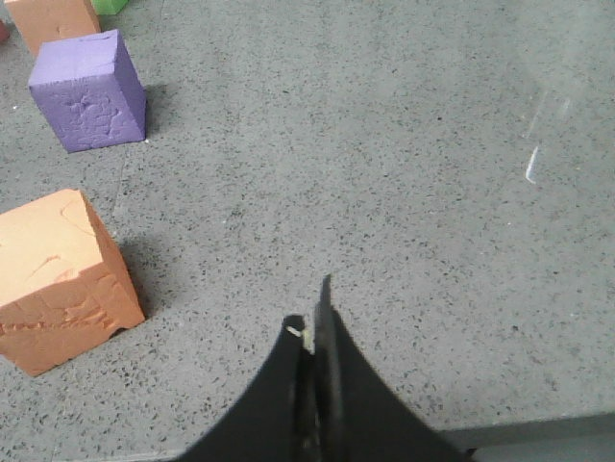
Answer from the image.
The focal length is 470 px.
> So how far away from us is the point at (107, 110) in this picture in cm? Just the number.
34.1
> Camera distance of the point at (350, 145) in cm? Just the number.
34.6
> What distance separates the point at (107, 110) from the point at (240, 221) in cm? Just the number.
13.2
